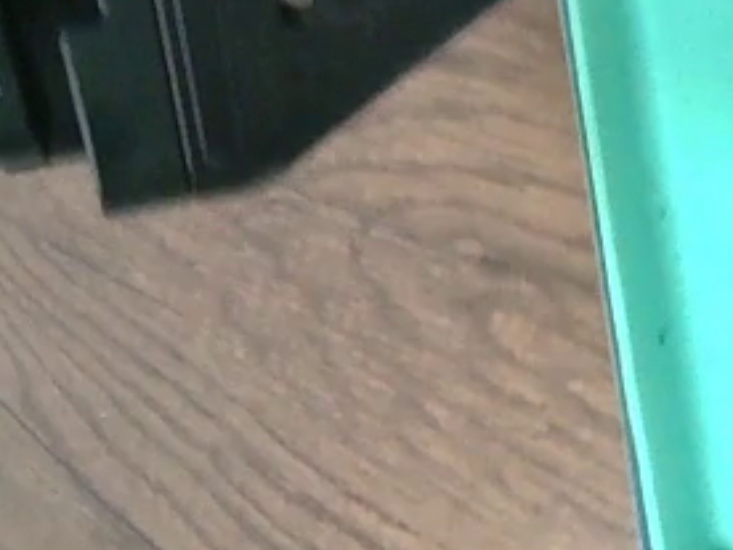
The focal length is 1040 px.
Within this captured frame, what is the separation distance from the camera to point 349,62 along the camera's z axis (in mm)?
112

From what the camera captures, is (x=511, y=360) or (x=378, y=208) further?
(x=378, y=208)

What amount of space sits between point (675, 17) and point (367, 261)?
0.305ft

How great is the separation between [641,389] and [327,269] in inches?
3.89

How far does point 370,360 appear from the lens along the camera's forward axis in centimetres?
25.5

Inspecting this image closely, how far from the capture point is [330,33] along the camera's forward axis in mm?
110

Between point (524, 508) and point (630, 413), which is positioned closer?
point (630, 413)

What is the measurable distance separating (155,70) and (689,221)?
0.439ft

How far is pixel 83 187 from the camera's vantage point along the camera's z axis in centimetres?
33.7

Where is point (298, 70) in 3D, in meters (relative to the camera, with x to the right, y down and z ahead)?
(-0.007, -0.021, 0.109)

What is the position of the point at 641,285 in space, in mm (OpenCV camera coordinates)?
(54, 2, 201)

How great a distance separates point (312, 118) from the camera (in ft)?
0.364

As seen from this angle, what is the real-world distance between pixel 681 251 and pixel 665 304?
0.012 meters

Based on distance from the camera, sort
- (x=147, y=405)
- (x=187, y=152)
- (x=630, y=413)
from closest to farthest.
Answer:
(x=187, y=152), (x=630, y=413), (x=147, y=405)

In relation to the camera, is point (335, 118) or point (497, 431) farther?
point (497, 431)

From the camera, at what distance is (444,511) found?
0.776ft

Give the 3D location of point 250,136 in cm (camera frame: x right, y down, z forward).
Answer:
(-1.1, -1.4, 10.7)

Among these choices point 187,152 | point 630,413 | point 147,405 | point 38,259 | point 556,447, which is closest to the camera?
point 187,152

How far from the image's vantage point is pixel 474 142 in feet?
0.792

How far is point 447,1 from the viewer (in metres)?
0.117

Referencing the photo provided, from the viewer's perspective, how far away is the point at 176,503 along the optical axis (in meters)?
0.296

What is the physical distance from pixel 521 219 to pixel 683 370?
0.052m

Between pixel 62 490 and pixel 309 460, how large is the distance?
4.20 inches
